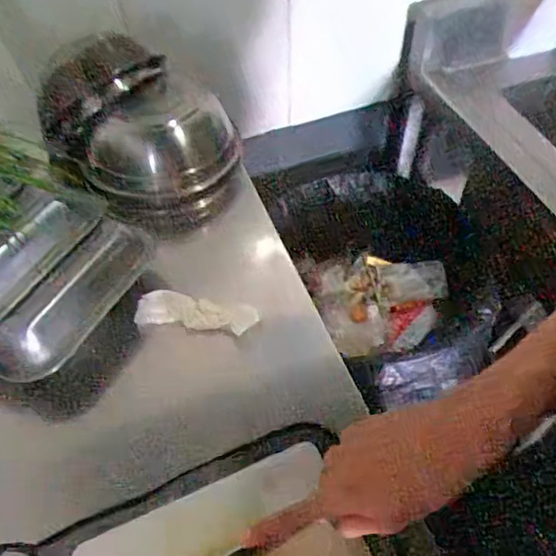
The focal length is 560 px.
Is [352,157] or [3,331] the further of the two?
[352,157]

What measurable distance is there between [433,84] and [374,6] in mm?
332

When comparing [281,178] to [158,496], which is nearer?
[158,496]

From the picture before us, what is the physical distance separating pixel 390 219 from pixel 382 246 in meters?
0.06

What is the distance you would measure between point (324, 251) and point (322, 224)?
0.186 feet

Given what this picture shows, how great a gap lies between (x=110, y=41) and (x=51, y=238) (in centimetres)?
29.9

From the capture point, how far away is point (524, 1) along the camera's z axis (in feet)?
3.12

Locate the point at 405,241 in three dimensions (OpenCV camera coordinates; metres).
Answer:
(0.268, -0.078, 1.171)

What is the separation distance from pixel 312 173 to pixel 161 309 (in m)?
0.59

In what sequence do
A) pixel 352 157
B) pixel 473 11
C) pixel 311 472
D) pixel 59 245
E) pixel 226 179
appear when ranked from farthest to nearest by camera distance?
1. pixel 352 157
2. pixel 473 11
3. pixel 226 179
4. pixel 59 245
5. pixel 311 472

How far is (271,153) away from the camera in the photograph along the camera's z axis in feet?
3.48

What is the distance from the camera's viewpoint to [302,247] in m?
1.17

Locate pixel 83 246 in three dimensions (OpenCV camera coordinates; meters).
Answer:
(-0.202, -0.032, 0.576)

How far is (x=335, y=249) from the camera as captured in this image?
46.35 inches

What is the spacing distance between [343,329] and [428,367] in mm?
208

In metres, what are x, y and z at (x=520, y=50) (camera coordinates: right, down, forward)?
(0.440, -0.413, 1.008)

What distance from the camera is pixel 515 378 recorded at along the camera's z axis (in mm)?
386

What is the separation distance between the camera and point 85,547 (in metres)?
0.46

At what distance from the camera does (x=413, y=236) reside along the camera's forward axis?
116.6 cm

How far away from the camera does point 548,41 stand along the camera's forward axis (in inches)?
39.80

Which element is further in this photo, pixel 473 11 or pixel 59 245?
pixel 473 11

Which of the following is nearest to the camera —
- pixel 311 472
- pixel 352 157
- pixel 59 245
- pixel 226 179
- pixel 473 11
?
pixel 311 472

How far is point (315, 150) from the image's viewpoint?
1.08 meters
